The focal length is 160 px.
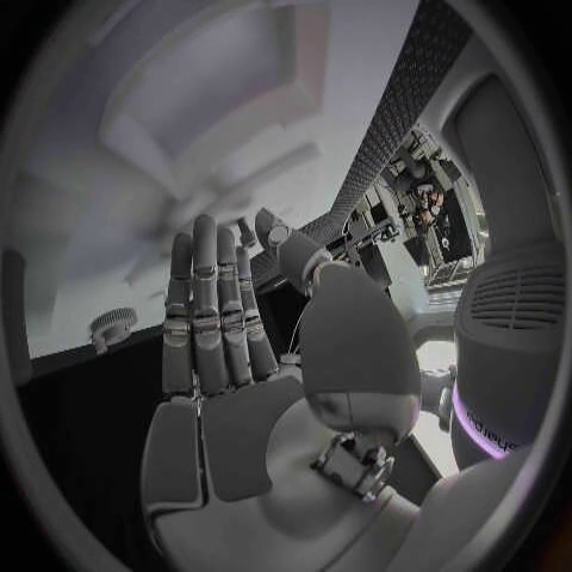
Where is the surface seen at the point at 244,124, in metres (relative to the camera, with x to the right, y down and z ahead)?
(-0.017, -0.058, 0.058)

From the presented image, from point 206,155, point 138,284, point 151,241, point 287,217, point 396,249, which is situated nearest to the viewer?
point 206,155

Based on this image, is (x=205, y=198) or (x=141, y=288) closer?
(x=205, y=198)

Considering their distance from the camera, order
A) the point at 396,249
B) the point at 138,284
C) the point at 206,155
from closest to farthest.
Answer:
the point at 206,155, the point at 138,284, the point at 396,249

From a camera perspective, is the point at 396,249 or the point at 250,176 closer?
the point at 250,176

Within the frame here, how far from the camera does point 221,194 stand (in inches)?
3.60

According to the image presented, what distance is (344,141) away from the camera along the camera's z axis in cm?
10.2

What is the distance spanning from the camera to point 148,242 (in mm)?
83

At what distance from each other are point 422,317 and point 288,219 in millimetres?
4155

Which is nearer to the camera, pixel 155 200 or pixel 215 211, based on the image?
pixel 155 200

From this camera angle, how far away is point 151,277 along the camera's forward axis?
11.9cm

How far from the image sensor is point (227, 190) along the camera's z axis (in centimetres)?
9.1

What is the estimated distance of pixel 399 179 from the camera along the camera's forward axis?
1.736 m

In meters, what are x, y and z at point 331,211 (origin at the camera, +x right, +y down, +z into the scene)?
(0.093, -0.108, 0.274)

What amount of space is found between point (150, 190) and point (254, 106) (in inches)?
2.27

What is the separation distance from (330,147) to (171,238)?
0.131 m

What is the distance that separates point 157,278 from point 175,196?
91 mm

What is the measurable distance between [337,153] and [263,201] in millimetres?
72

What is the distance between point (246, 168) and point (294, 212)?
4.03 inches

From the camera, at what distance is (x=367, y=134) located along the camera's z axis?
10.9cm

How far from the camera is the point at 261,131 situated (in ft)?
0.215

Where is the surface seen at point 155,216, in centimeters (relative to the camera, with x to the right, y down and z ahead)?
(-7.3, -3.2, 7.2)

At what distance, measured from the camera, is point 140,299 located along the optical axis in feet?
0.455
